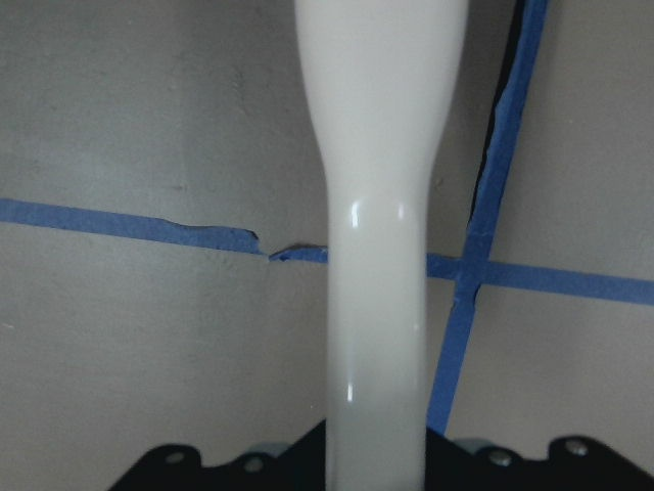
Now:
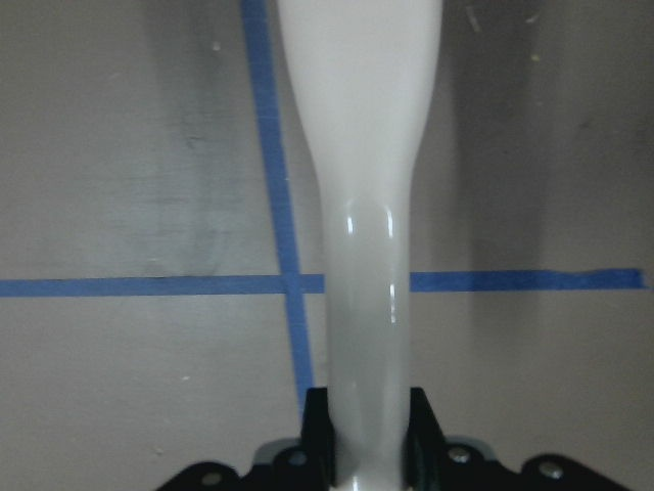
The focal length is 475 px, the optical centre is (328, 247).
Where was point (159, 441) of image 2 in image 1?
out of view
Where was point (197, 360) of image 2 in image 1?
out of view
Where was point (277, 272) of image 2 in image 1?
out of view
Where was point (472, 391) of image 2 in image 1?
[72, 344]
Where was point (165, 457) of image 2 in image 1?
out of view
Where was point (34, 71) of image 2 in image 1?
out of view
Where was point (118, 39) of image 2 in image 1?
out of view
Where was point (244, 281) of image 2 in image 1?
out of view
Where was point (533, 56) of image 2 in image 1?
out of view
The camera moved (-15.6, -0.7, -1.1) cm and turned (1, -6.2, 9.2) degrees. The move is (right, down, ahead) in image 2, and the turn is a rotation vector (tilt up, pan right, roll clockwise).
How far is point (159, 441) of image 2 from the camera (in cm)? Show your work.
Match in image 1: out of view, so can't triangulate
Depth by eye ≈ 28.0 cm
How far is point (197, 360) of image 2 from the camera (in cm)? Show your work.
Match in image 1: out of view, so can't triangulate
Depth by eye ≈ 25.4 cm
